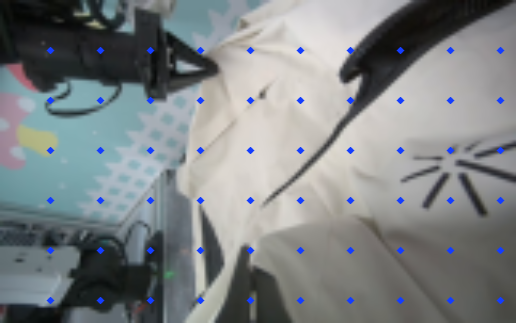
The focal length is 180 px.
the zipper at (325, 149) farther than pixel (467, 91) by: 11.0 centimetres
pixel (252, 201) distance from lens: 28.2 centimetres
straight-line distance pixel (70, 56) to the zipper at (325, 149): 30.4 centimetres
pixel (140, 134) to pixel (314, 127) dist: 49.4 centimetres
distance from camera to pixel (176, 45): 24.6 centimetres
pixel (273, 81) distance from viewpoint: 26.8 centimetres
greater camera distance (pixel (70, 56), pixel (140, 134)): Pixel (140, 134)
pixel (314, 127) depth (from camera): 23.2 centimetres
